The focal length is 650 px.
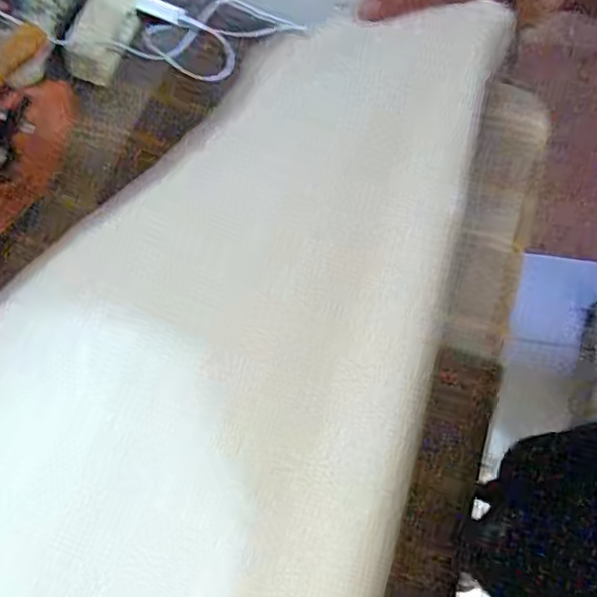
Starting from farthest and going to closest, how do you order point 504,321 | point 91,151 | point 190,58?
1. point 190,58
2. point 91,151
3. point 504,321

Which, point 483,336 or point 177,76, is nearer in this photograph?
point 483,336

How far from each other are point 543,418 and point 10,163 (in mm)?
1273

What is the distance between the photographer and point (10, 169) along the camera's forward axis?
67.3 cm

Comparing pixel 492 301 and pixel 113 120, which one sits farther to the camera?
pixel 113 120

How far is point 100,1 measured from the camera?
766mm

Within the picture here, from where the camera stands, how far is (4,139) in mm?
670

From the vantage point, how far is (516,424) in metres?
1.502

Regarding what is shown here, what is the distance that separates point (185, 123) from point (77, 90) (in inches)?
4.98

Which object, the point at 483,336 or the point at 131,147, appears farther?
the point at 131,147

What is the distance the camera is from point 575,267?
5.273 ft

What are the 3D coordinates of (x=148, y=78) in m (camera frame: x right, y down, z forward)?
(-0.176, -0.258, 0.753)

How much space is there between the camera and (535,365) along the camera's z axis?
5.010 feet

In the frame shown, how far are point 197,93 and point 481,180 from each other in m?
0.341

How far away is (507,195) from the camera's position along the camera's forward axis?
0.745 meters

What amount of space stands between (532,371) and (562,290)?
21.2 centimetres

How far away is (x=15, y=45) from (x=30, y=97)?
0.058 m

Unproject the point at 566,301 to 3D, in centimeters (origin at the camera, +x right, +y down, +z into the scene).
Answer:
(63.0, 0.6, 154.6)

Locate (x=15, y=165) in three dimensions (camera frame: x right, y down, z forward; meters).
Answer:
(-0.299, -0.141, 0.673)

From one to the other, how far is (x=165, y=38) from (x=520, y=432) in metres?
1.155

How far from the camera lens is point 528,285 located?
159.2cm

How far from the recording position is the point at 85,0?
76.1 centimetres

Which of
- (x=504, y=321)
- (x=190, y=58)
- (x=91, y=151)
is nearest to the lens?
(x=504, y=321)
